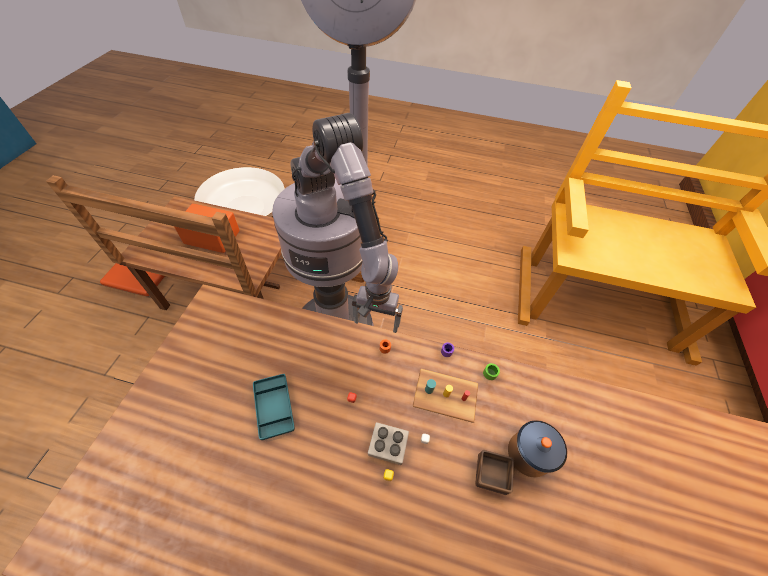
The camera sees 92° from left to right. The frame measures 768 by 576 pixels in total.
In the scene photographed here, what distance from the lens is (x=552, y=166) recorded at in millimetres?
3376

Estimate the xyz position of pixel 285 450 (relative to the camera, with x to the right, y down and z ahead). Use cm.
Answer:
(-27.8, 45.9, 105.0)

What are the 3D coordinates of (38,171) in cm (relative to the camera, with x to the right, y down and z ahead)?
(-278.4, -93.9, 299.7)

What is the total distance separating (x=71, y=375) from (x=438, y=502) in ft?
6.907

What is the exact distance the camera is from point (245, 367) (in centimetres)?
119.1

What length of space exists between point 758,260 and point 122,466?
8.948ft

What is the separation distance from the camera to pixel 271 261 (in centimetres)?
193.5

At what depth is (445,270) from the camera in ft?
8.471

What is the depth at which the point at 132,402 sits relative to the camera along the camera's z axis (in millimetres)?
1109

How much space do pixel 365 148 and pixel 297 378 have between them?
74.0 centimetres

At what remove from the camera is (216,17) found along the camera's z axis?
4635 millimetres

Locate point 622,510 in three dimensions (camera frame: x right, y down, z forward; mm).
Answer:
(642, 599, 1001)

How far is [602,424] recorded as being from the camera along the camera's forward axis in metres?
1.137

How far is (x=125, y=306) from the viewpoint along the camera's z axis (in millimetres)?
2287

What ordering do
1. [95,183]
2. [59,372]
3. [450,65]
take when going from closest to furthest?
[59,372], [95,183], [450,65]

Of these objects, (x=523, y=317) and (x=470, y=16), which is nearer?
(x=523, y=317)

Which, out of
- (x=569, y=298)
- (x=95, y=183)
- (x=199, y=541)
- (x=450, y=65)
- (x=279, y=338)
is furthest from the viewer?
(x=450, y=65)

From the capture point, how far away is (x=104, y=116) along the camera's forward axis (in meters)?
3.510

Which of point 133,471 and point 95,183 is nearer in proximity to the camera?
point 133,471

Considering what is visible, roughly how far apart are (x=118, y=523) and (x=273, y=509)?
1.245 feet

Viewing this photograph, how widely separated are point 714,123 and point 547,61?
299.6cm

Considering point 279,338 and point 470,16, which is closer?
point 279,338

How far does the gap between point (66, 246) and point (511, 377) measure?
2971 millimetres
